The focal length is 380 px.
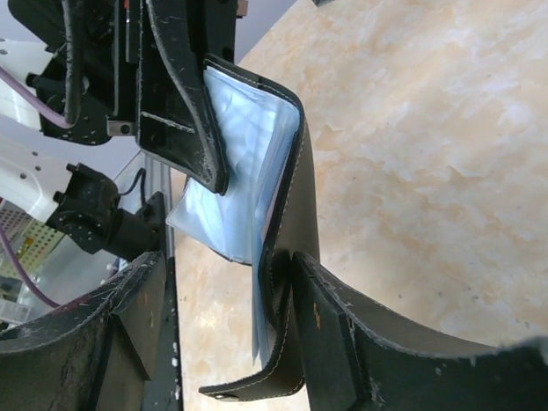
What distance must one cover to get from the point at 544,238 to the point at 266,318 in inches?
7.15

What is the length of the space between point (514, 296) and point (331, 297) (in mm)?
174

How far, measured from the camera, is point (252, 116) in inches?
6.77

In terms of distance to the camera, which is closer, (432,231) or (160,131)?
(160,131)

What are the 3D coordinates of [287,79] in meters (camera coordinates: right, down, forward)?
(0.016, -0.167, 0.509)

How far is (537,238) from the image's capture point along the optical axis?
0.753ft

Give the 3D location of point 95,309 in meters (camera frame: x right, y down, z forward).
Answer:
(-0.041, 0.024, 0.084)

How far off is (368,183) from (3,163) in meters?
0.382

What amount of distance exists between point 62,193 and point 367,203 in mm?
341

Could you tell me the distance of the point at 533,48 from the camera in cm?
29.1

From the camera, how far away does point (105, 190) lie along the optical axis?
46.2 cm

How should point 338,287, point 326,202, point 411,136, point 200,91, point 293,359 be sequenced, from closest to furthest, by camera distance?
point 338,287, point 293,359, point 200,91, point 411,136, point 326,202

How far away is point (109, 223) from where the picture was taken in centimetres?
46.9

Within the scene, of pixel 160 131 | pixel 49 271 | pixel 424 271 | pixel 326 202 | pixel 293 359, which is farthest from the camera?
pixel 49 271

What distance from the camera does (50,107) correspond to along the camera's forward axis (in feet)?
0.993

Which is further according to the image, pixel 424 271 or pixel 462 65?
pixel 462 65

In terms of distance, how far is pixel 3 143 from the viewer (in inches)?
15.60

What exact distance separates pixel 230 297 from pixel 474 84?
0.279 metres

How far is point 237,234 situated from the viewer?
0.195 meters

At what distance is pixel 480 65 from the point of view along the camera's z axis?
31.4 cm

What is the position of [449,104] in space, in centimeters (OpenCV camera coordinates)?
(13.8, -8.0, 31.5)

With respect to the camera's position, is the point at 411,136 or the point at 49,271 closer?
the point at 411,136

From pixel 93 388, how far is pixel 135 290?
0.105 ft
